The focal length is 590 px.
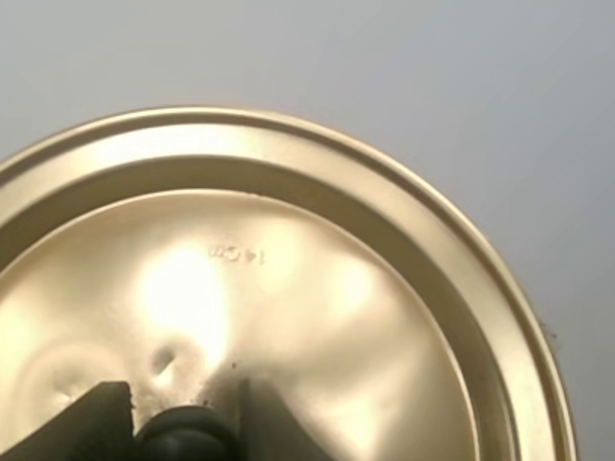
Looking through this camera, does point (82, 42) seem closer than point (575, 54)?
Yes

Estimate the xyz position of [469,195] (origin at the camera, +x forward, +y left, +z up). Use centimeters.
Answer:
(33.9, -9.0, 1.9)

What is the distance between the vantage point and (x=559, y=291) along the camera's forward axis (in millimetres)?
374

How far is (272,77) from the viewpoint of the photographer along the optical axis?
0.293m

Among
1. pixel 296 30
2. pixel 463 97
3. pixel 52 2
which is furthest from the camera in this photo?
pixel 463 97

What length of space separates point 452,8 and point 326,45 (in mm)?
67

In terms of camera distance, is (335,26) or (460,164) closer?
(335,26)

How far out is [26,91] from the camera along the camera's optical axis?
0.267 metres

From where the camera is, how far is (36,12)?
0.262 meters

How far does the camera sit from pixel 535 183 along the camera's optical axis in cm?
34.8

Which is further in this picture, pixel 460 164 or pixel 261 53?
pixel 460 164

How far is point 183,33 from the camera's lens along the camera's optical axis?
278 millimetres

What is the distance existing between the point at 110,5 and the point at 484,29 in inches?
7.31

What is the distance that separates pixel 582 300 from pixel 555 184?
0.082 metres

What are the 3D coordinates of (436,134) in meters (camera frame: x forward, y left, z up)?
(0.324, -0.068, 0.051)

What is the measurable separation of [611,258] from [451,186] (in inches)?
4.85

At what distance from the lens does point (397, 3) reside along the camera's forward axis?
0.299 meters

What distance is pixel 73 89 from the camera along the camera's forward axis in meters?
0.272

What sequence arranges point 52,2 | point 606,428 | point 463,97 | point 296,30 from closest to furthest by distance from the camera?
point 52,2
point 296,30
point 463,97
point 606,428

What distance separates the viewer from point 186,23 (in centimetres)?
27.7

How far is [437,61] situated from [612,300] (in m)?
0.197

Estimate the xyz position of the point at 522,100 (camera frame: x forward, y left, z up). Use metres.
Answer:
(0.331, -0.115, 0.070)

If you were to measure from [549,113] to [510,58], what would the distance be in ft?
0.132
